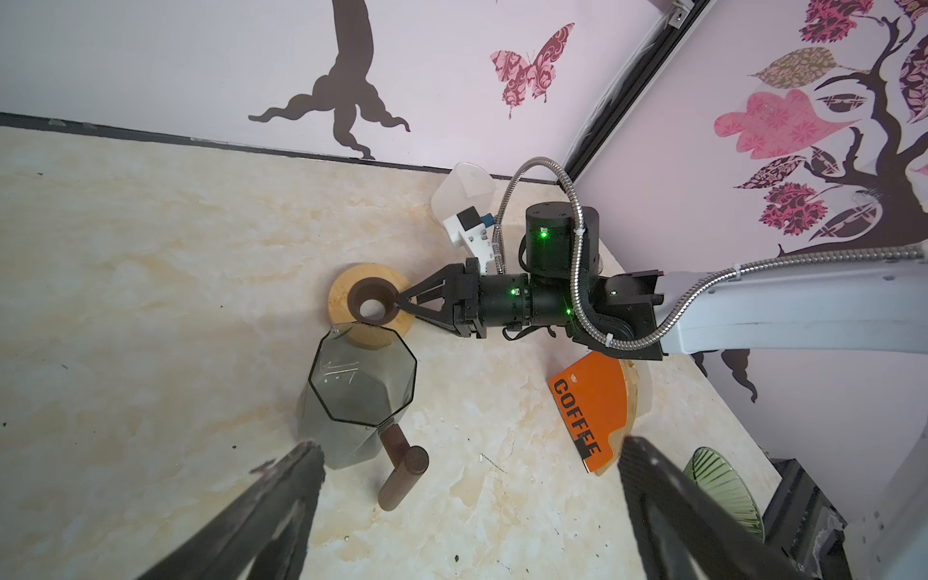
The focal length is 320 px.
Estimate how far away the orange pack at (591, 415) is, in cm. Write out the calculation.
Real size ≈ 9.9 cm
Opposite edges: (566, 427), (636, 394)
Size in pixels = √((636 − 566)² + (427 − 394)²) = 77 px
Depth = focal length × real size ÷ size in pixels = 320 × 9.9 ÷ 77 = 41.1 cm
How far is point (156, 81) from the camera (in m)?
0.406
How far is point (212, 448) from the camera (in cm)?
26.3
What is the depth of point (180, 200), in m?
0.377
